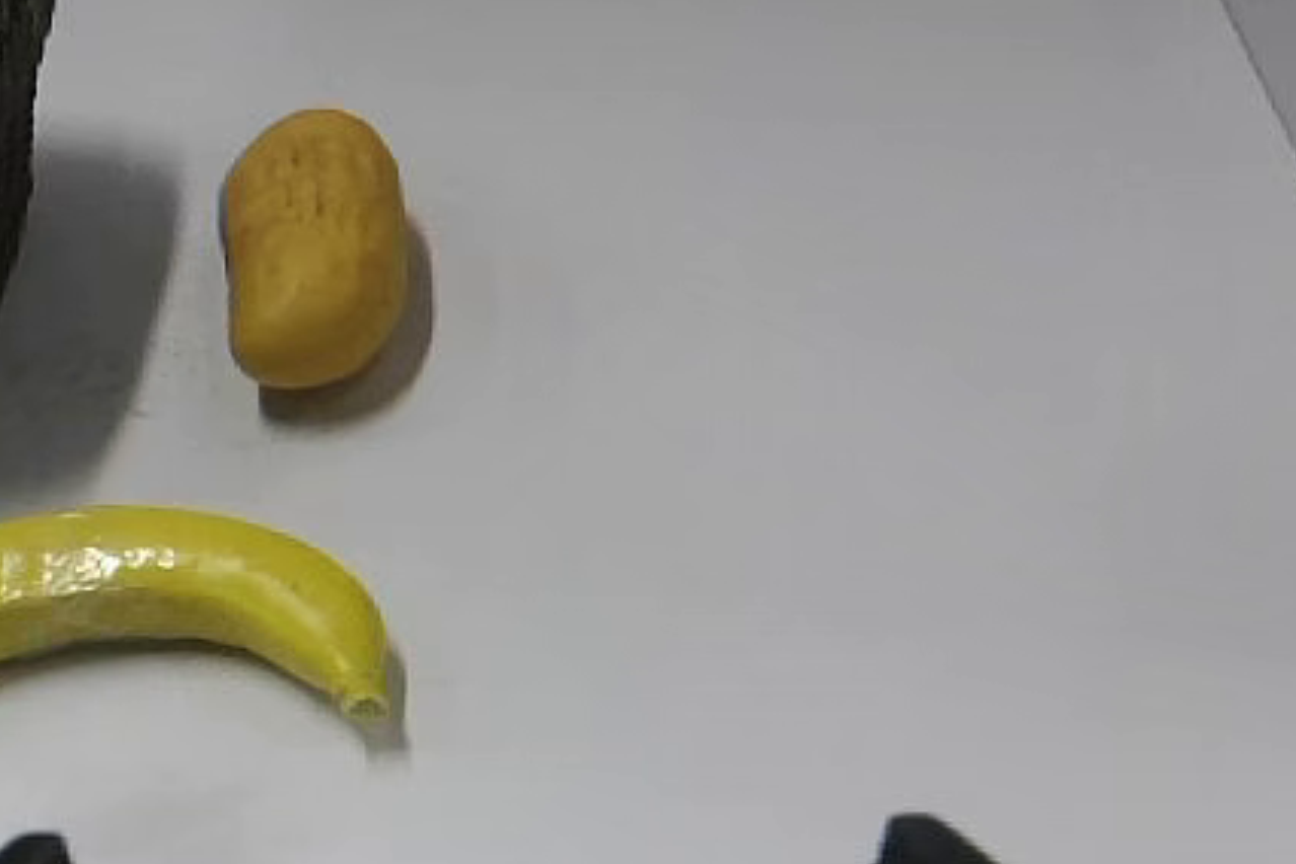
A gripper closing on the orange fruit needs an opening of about 62 mm.
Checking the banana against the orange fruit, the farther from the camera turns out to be the orange fruit.
